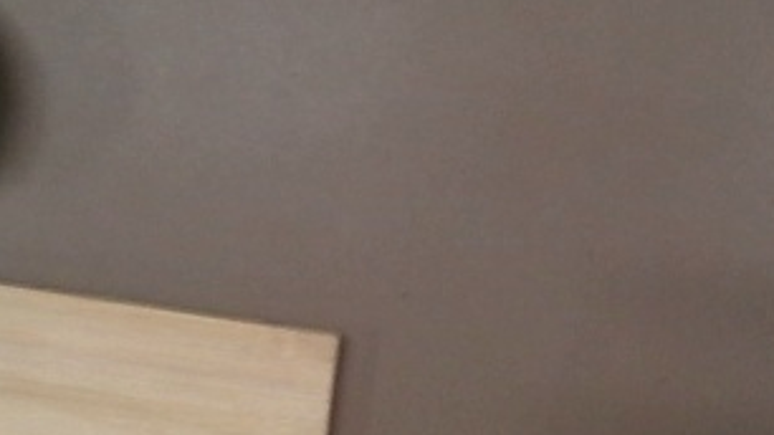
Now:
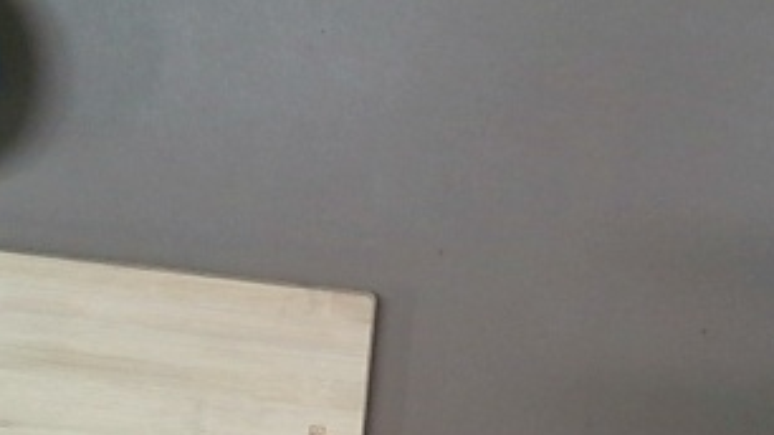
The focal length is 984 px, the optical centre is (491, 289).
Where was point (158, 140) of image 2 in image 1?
[128, 175]
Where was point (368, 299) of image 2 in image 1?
[331, 338]
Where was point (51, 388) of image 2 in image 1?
[12, 417]
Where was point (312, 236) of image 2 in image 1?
[278, 274]
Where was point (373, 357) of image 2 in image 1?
[334, 396]
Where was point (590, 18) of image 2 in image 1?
[558, 71]
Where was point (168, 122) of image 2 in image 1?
[139, 158]
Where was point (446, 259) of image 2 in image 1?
[410, 301]
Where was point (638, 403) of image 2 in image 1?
out of view
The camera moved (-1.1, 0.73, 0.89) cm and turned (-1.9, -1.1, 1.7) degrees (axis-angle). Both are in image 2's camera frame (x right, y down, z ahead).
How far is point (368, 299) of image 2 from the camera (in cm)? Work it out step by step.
In image 1: (331, 338)
Lens distortion: small
With the camera's turn undone = (331, 338) rotated by (1.9, 1.1, -1.7) degrees = (352, 310)
Disparity in x = 352 − 368 = -16 px
Pixels from centre = 352 − 491 = -139 px
Depth = (focal length × move right − pixels from centre × move ahead) ÷ disparity = (984 × (-1.1) − (-139) × 0.89) ÷ (-16) = (-1082.4 − (-123.71)) ÷ (-16) = -958.69 ÷ (-16) = 59.9 cm
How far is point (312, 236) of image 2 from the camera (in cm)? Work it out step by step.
In image 1: (278, 274)
Lens distortion: small
With the camera's turn undone = (278, 274) rotated by (1.9, 1.1, -1.7) degrees = (297, 247)
Disparity in x = 297 − 312 = -15 px
Pixels from centre = 297 − 491 = -194 px
Depth = (focal length × move right − pixels from centre × move ahead) ÷ disparity = (984 × (-1.1) − (-194) × 0.89) ÷ (-15) = (-1082.4 − (-172.66)) ÷ (-15) = -909.74 ÷ (-15) = 60.6 cm
